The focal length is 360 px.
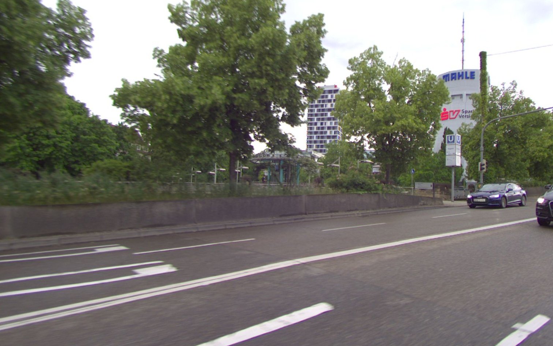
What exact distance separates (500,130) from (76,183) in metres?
29.5

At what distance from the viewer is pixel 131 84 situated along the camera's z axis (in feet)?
41.3

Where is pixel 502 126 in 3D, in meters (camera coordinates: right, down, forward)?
(17.81, -3.51, 27.72)

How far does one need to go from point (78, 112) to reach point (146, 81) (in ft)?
229

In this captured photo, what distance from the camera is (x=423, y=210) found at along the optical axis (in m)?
17.7

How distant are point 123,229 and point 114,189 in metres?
1.22

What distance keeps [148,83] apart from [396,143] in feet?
47.6

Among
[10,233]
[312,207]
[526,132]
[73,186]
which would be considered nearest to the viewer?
[10,233]

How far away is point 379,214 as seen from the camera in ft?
53.0

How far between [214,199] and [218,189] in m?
0.77

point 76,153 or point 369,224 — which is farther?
point 76,153

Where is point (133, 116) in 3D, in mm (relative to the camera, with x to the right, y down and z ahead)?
(-4906, -1855, 12723)

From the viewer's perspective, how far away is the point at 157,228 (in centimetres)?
1143

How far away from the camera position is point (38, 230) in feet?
33.2

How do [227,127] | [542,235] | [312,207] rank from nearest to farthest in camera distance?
[542,235]
[227,127]
[312,207]

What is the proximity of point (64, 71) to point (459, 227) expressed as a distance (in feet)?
42.9

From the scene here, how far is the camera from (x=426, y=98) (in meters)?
19.6

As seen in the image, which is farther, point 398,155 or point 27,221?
point 398,155

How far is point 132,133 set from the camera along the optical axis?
42.7 feet

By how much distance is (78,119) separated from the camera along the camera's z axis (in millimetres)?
69298

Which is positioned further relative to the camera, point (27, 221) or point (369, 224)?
point (369, 224)

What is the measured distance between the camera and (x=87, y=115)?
68112 millimetres

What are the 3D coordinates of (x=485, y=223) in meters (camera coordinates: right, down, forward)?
(6.54, 1.52, 11.08)
